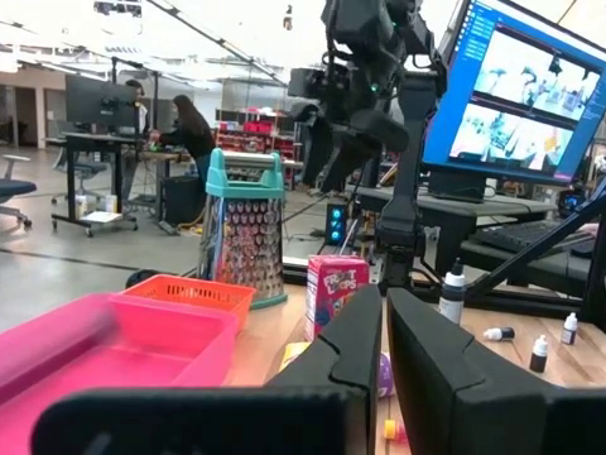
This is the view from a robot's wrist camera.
Query: In this picture, how far from the camera is the point at [23, 233]?
Result: 10.8 feet.
Query: Pick the farther one: the point at [85, 39] or the point at [535, 52].
Result: The point at [85, 39].
Query: Work out how far the point at [66, 240] is from the camera's viewpoint.
Result: 10.4 feet.
